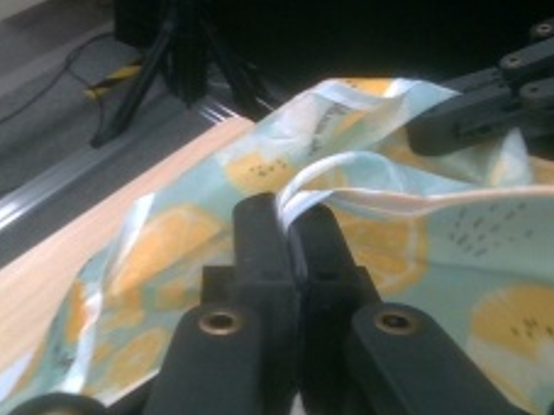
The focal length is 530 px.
Q: Estimate the distance from the camera to pixel (10, 181). Reply in plain English.
A: 137.5 centimetres from the camera.
Q: For this image, is the camera closer to pixel (482, 81) or not, when compared with pixel (499, 306)? Write 1 for yes and 0 for no.
A: 0
Q: How far back from the lens is pixel (201, 345)? Reply in plain English.
A: Estimated at 6.6 centimetres.
Q: I'm trying to figure out if pixel (364, 318) or pixel (120, 69) is closer to the camera. Which? Reply in plain English.
A: That would be pixel (364, 318).
Q: What depth does the camera see pixel (521, 299) at? Reply in plain English.
A: That's 14.7 centimetres.
Q: What distance separates pixel (10, 181) from pixel (201, 345)? Reply in plain English.
A: 149.3 centimetres or so.
Q: What's the 3D distance pixel (120, 69) to pixel (364, 318)? Reply in plain English.
A: About 182.0 centimetres.
